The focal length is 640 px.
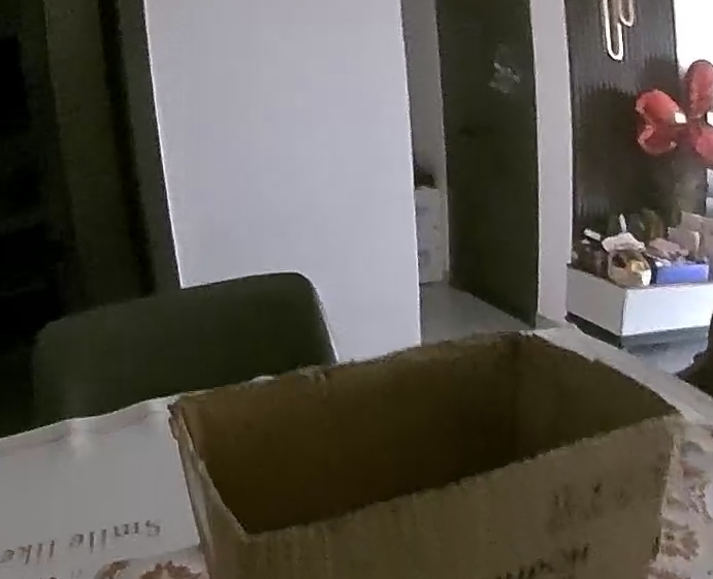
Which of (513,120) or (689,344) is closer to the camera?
(689,344)

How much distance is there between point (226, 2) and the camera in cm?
132.6

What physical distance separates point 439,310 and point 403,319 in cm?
178.6

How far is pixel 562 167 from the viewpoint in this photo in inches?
106.10

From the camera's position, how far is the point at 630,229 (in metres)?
2.657

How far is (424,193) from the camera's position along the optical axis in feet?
12.255

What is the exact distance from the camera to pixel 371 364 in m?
0.372

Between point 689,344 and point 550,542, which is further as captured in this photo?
point 689,344

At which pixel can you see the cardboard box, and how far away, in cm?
(433, 525), 23.2 cm

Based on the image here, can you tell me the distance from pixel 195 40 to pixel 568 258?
1.974 metres

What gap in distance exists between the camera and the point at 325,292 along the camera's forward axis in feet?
5.127

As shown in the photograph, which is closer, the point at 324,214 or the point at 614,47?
the point at 324,214

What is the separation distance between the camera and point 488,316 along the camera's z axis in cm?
332.2

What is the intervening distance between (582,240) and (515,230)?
1.817 feet

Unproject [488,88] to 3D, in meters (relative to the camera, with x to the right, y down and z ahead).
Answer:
(0.694, -1.103, 3.241)

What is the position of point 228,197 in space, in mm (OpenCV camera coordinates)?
(-286, -218, 1431)

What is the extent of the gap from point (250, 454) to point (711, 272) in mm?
2774

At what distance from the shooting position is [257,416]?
1.146ft
